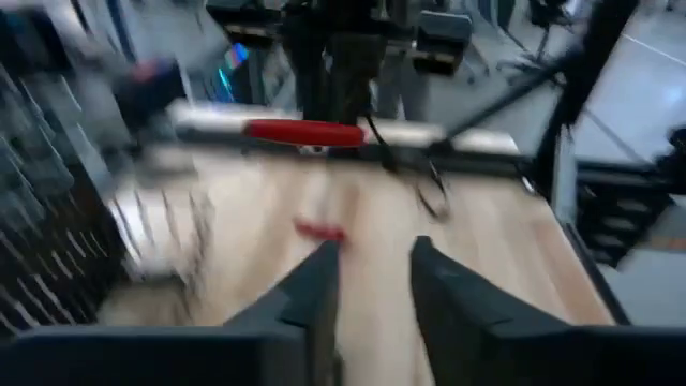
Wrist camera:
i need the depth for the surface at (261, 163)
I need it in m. 0.649
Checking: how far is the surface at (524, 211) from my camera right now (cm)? 56.4
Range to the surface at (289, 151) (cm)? 67.4
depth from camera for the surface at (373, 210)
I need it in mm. 553
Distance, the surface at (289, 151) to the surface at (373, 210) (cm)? 22.3
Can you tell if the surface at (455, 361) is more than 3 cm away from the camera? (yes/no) yes
